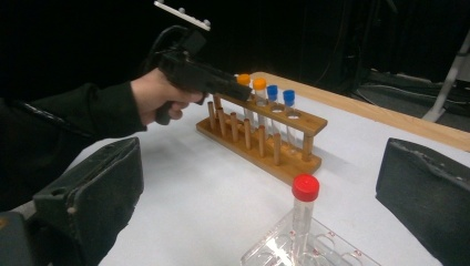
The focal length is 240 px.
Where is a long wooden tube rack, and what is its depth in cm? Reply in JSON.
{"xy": [284, 160], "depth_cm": 37.9}
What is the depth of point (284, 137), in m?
0.454
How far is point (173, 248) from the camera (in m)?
0.289
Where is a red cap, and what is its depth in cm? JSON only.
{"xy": [306, 185], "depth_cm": 18.9}
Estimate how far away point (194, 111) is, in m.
0.563
